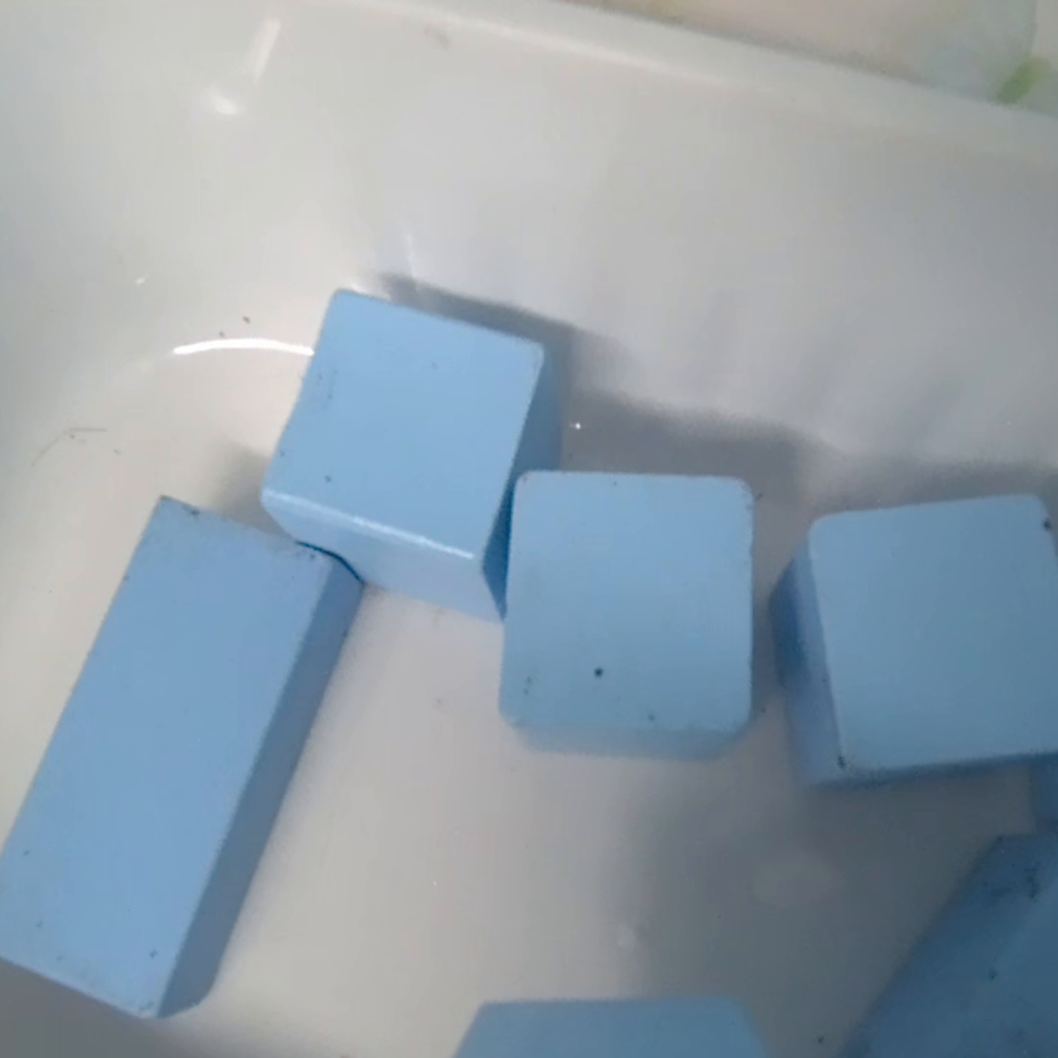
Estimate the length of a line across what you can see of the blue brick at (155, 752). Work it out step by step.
True span ≈ 3.1 cm
Opposite edges: (61, 712), (278, 806)
Apparent span = √((278 - 61)² + (806 - 712)²) = 236 px
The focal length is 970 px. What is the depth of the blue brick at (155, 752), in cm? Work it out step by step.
Distance from the camera = focal length × true span / apparent span = 970 × 3.1 / 236 = 12.7 cm
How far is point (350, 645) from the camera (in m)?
0.147
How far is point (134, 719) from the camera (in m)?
0.131
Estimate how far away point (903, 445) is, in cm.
14.1
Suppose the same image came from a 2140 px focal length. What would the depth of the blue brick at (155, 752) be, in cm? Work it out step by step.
Distance from the camera = focal length × true span / apparent span = 2140 × 3.1 / 236 = 28.1 cm
